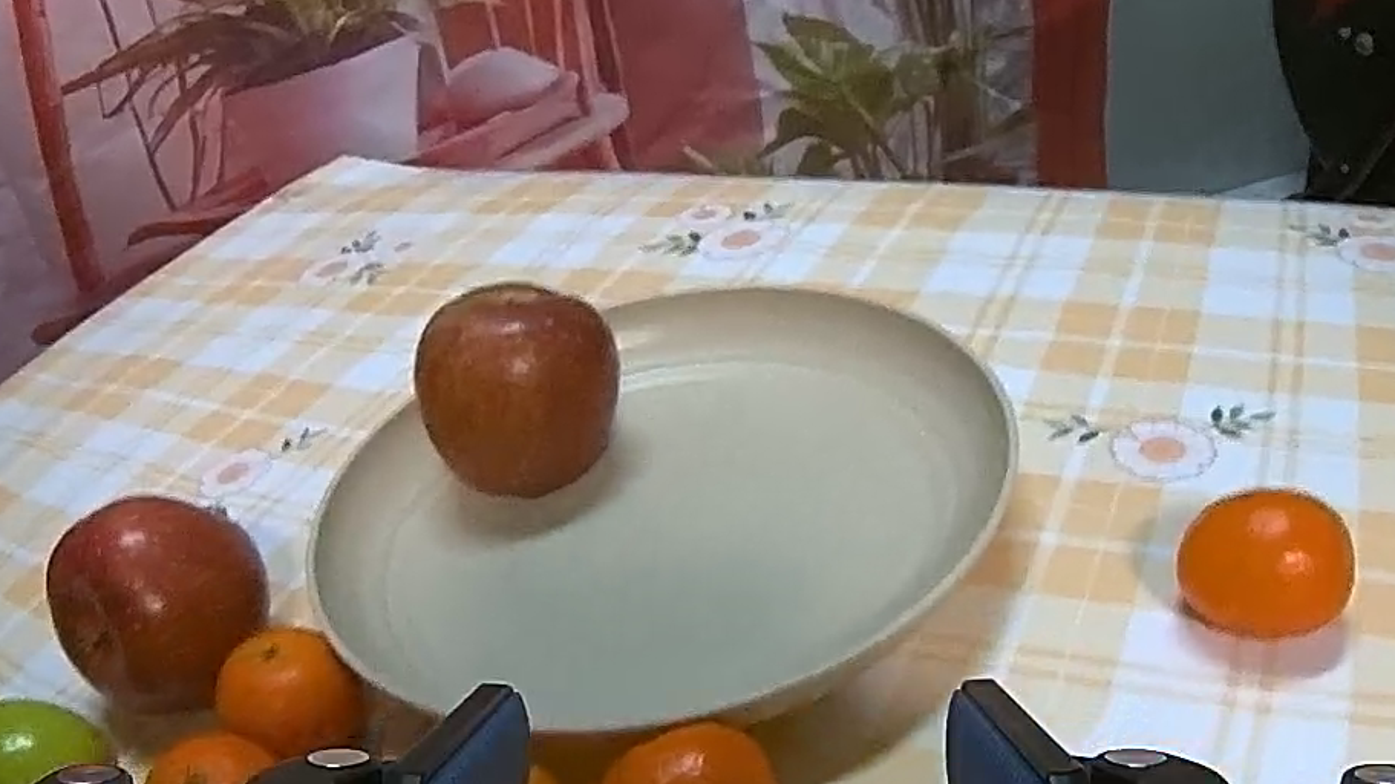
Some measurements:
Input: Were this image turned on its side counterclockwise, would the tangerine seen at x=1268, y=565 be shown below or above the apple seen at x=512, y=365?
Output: Above
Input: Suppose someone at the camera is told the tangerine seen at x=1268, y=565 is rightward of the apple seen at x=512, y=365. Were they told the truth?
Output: Yes
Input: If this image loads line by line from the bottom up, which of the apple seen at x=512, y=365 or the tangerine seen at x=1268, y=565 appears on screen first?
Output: The tangerine
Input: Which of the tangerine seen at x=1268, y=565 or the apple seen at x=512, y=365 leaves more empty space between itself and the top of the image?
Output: The tangerine
